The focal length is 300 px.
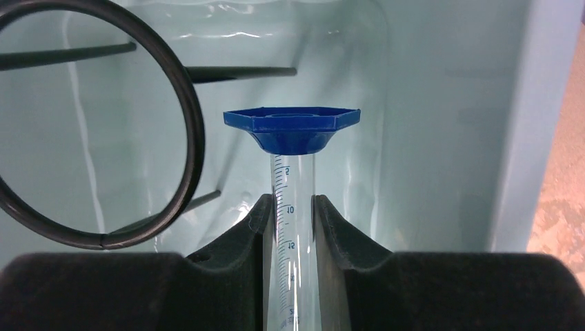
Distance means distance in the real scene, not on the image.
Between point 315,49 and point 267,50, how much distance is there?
0.107 ft

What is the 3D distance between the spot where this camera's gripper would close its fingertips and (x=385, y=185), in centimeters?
9.3

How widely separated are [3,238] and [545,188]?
1.422 feet

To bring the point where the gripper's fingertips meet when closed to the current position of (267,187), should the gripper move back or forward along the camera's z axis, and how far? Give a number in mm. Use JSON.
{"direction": "forward", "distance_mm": 77}

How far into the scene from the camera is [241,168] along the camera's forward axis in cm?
22.4

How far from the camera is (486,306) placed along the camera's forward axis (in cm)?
3.1

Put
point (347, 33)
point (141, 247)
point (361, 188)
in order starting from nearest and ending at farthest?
point (347, 33) → point (361, 188) → point (141, 247)

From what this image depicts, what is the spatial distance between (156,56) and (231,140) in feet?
0.44

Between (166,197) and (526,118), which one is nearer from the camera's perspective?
(526,118)

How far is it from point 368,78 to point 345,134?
41 millimetres

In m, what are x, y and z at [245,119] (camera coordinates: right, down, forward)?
(-0.020, -0.019, 0.112)

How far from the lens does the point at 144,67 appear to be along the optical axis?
8.25 inches

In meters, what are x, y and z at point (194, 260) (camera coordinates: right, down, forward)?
(-0.024, 0.021, 0.070)

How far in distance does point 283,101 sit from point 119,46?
0.384 ft

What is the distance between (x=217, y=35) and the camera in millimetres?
200

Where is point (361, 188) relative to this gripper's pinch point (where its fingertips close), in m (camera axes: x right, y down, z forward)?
(0.049, -0.002, 0.075)

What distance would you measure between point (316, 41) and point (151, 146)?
142 mm

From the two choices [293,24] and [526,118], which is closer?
[526,118]

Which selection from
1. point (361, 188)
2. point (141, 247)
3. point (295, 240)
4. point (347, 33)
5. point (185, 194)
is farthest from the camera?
point (141, 247)

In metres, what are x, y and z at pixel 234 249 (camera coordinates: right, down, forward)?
(-0.017, 0.022, 0.082)

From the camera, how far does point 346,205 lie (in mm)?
228

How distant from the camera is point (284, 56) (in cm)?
20.2

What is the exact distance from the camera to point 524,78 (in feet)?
0.22

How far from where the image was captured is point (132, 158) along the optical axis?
227 millimetres

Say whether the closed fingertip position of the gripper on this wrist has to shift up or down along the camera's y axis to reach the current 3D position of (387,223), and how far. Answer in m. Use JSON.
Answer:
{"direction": "down", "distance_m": 0.023}

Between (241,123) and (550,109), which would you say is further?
(241,123)

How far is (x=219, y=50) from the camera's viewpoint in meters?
0.20
